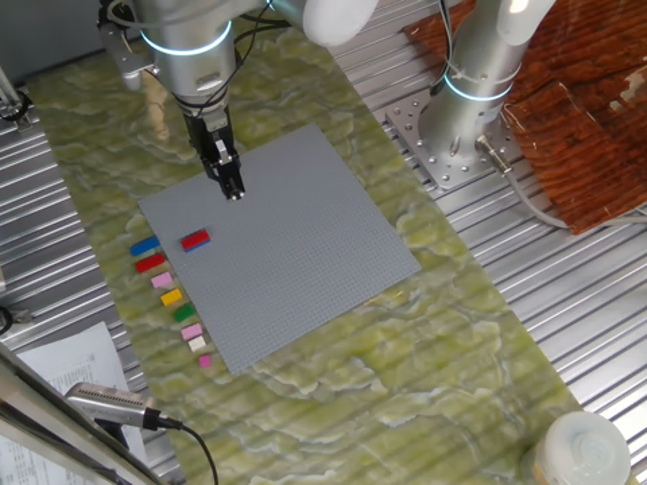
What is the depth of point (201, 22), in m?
0.652
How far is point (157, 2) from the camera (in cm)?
61.9
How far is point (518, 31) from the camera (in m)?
0.945
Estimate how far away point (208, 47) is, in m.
0.689
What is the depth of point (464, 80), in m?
1.059
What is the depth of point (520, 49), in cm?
99.6
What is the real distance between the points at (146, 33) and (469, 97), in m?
0.604
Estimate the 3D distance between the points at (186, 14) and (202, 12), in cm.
1.8
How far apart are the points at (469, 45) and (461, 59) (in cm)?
3.6
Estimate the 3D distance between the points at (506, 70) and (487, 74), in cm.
3.1
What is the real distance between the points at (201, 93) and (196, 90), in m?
0.008
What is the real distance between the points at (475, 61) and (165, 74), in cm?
53.0
